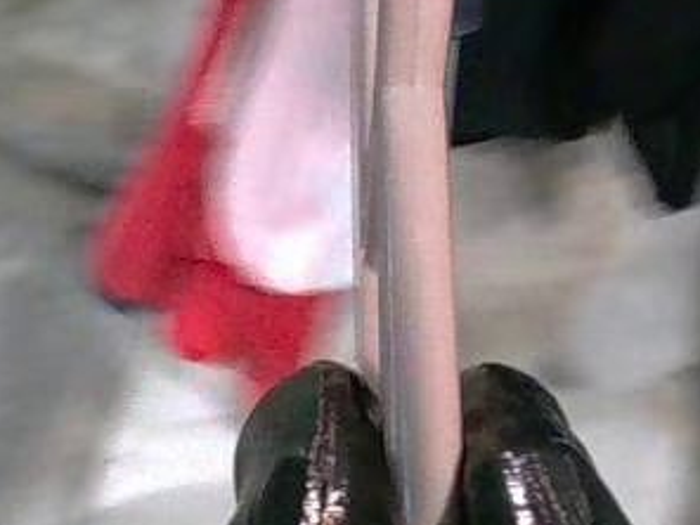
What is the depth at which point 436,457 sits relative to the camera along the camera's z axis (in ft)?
0.239

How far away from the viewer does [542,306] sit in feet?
3.181

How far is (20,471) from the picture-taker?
82.1cm

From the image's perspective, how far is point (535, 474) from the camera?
68 millimetres

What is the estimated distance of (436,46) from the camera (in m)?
0.078

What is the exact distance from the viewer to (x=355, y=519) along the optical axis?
66 millimetres

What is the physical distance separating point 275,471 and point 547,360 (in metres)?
0.891

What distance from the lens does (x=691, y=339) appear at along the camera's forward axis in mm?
973

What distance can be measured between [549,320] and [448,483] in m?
0.911

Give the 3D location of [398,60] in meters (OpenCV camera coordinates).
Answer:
(0.004, -0.016, 0.078)

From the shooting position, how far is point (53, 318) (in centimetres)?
89.6

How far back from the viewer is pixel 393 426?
0.075 meters

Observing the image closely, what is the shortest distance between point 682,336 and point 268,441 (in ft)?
3.164

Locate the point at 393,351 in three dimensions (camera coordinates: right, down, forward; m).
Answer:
(0.004, 0.007, 0.076)

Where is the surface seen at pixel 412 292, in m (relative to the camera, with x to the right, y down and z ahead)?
(0.005, 0.002, 0.076)
